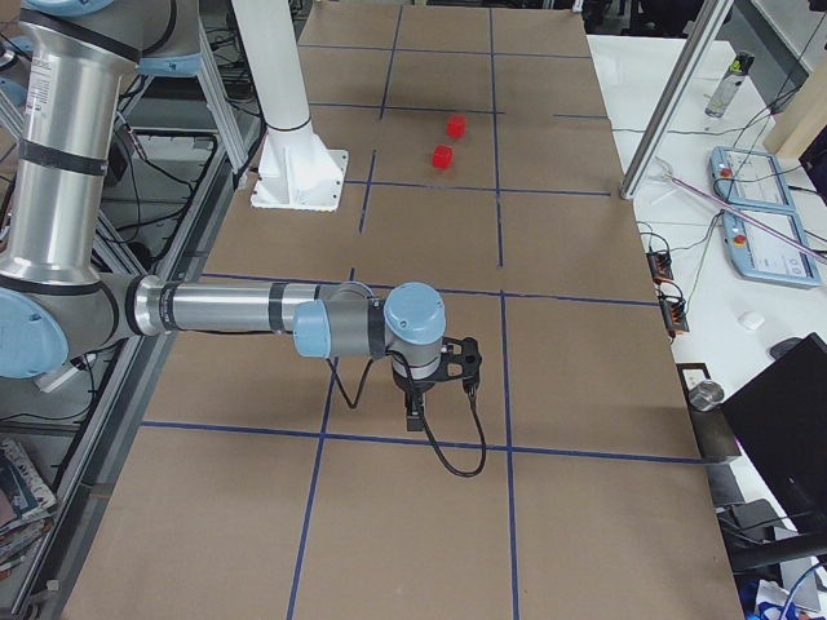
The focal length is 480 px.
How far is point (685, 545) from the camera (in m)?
0.90
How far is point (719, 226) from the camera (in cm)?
151.8
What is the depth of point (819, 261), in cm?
141.9
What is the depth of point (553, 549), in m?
0.90
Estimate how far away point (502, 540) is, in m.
0.91
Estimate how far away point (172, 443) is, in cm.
101.5
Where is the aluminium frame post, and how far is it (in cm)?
(710, 21), 101.9 cm
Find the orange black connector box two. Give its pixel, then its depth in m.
(672, 306), 1.295 m
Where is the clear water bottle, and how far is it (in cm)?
(728, 88), 178.2 cm
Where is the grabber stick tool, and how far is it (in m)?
(805, 246), 1.426 m
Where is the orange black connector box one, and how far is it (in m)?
(659, 261), 1.385 m
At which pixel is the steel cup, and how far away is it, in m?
(706, 395), 1.089 m
